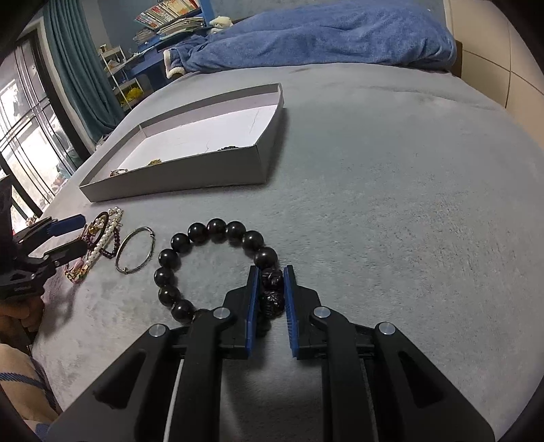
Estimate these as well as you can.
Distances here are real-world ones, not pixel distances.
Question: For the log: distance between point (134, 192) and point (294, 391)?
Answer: ~242 millimeters.

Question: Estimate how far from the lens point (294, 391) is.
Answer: ~74 millimeters.

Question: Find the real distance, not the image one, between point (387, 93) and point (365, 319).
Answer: ~389 millimeters.

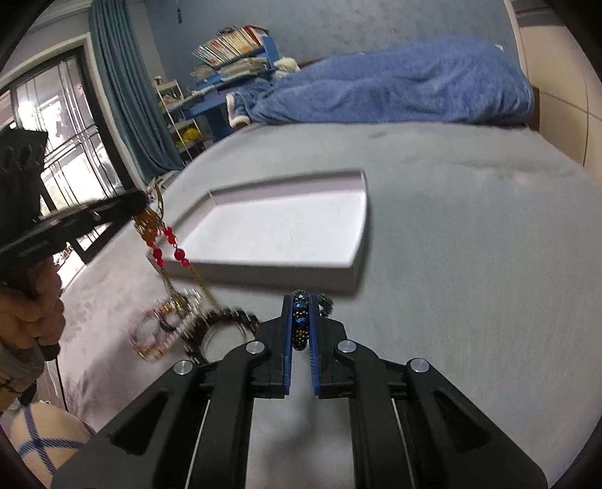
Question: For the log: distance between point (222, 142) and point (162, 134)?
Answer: ~1486 millimeters.

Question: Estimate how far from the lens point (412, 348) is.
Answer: ~147 millimeters.

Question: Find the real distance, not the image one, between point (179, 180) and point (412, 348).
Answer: ~778 millimeters.

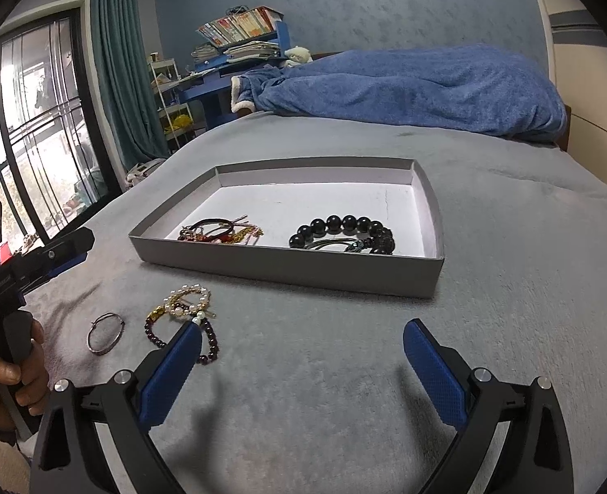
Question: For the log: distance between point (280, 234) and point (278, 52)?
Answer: ~1659 millimeters.

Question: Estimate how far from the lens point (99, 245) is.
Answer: ~303 millimeters.

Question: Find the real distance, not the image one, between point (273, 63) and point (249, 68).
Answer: ~194 millimeters.

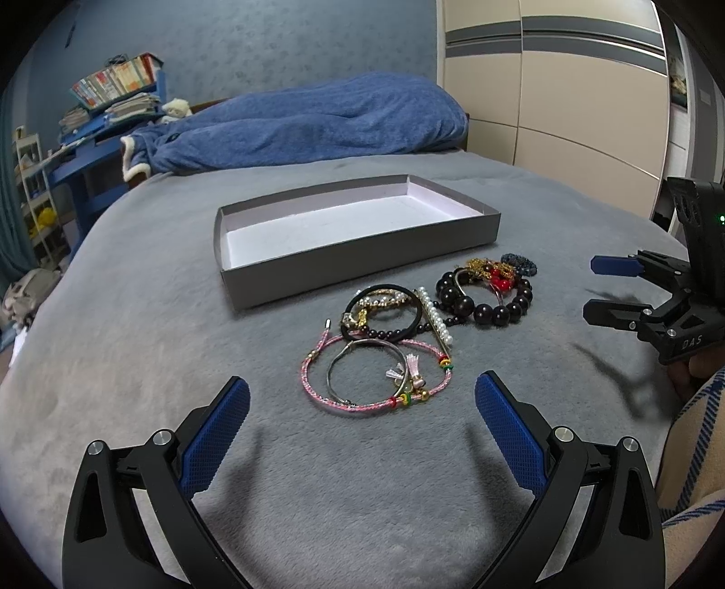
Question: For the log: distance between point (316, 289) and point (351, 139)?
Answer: ~914 millimeters.

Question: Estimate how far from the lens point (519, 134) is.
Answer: ~1201 millimeters.

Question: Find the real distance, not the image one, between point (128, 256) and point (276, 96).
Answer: ~1064 millimeters.

